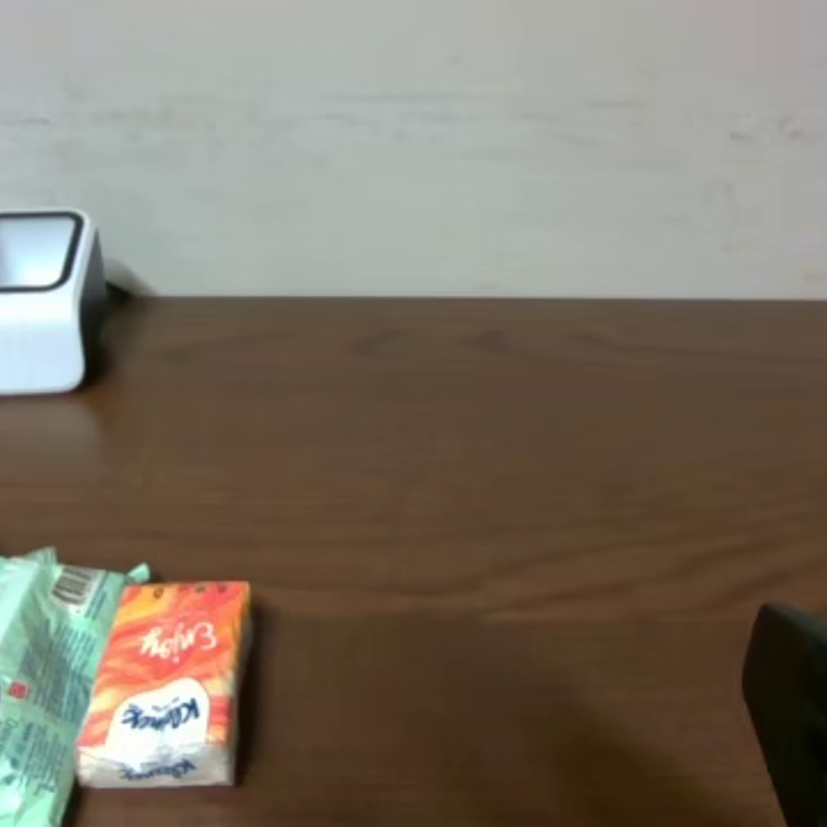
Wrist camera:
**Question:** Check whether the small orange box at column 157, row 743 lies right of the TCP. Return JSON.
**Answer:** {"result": false}

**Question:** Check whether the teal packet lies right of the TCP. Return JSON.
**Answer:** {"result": false}

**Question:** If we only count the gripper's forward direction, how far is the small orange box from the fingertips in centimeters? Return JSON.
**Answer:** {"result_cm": 10.1}

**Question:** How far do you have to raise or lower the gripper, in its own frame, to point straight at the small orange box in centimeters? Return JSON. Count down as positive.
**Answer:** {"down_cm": 12.6}

